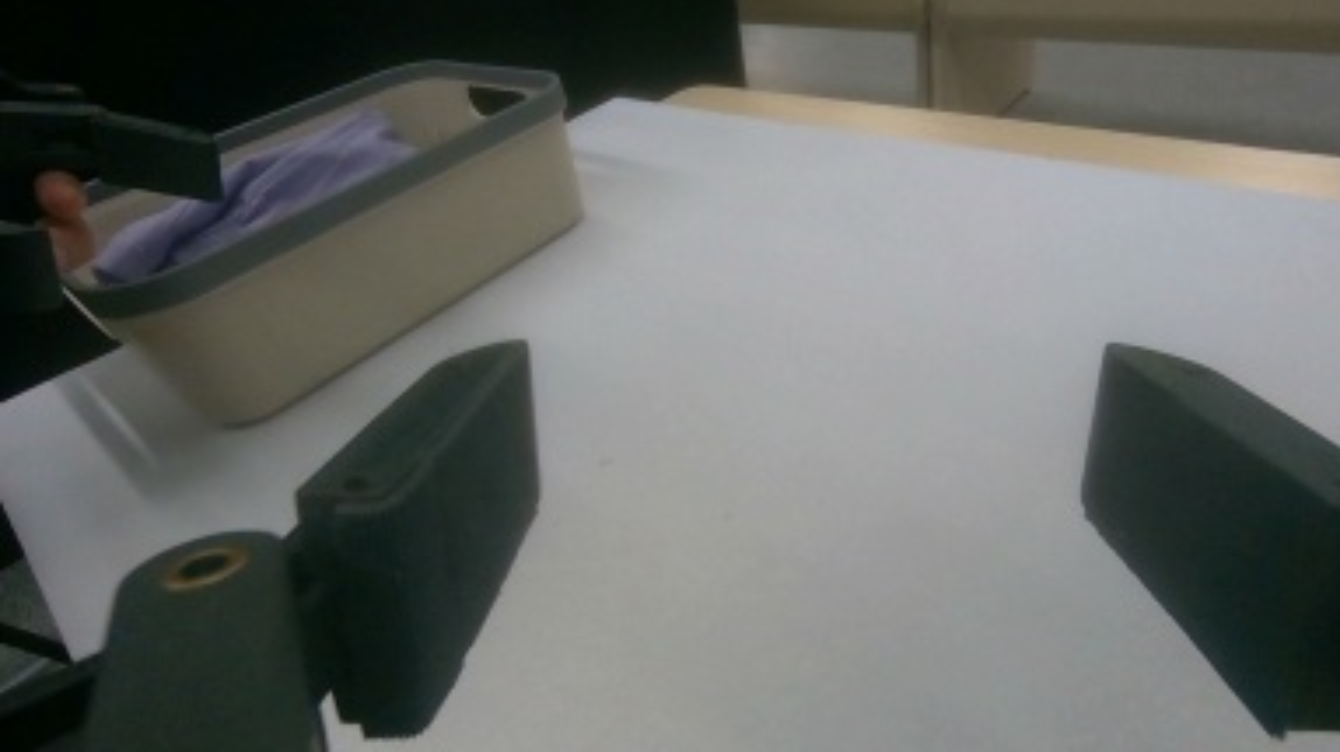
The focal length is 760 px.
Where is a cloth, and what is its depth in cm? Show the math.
Position in the image: (292, 176)
Opposite edges: (97, 268), (391, 128)
Span in pixels = √((391 − 97)² + (268 − 128)²) = 326 px
True span ≈ 19.4 cm
Depth = focal length × true span ÷ span in pixels = 760 × 19.4 ÷ 326 = 45.2 cm
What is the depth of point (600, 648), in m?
0.244
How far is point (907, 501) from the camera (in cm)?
27.3
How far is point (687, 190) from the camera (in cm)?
51.3
